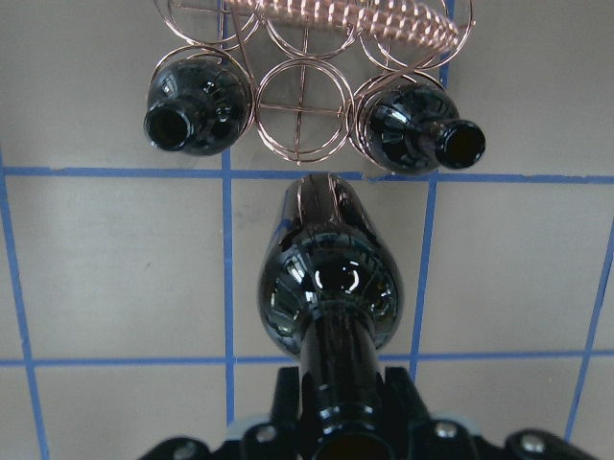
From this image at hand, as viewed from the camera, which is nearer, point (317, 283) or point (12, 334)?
point (317, 283)

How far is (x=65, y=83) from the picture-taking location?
0.461 metres

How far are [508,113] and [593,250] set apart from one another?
0.212 meters

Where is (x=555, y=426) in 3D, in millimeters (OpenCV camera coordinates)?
(351, 281, 631)

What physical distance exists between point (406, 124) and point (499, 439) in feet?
1.712

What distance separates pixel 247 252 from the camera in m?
0.526

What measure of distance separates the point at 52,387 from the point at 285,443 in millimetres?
568

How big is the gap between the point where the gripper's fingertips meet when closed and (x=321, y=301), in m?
0.043

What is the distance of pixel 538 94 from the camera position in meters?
0.498

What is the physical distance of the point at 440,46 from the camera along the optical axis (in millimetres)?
473

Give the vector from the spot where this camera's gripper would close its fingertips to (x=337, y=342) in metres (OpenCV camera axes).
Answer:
(-0.001, -0.017, 0.002)

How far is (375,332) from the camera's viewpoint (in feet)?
0.662

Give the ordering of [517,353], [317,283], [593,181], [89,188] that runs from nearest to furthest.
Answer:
1. [317,283]
2. [89,188]
3. [593,181]
4. [517,353]

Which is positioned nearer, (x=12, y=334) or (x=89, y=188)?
(x=89, y=188)

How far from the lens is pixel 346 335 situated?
16.7 cm

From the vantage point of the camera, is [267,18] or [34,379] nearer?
[267,18]

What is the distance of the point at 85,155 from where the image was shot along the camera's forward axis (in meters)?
0.483

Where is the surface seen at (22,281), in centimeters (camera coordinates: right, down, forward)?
(-33.2, 6.0, 51.6)

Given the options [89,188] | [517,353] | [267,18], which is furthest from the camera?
[517,353]

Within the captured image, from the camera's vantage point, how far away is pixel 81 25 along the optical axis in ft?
1.468

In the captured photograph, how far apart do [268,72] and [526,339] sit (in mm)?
467

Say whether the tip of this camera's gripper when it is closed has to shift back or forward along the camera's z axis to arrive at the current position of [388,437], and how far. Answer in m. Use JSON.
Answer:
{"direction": "back", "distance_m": 0.037}

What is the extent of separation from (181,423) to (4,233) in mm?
318

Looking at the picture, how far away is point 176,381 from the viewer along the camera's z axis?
0.568m

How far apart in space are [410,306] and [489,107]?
0.252 meters

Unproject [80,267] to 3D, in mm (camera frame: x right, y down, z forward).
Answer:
(-265, 44, 517)

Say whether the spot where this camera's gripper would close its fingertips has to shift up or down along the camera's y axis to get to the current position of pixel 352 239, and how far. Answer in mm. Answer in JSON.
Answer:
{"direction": "up", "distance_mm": 53}
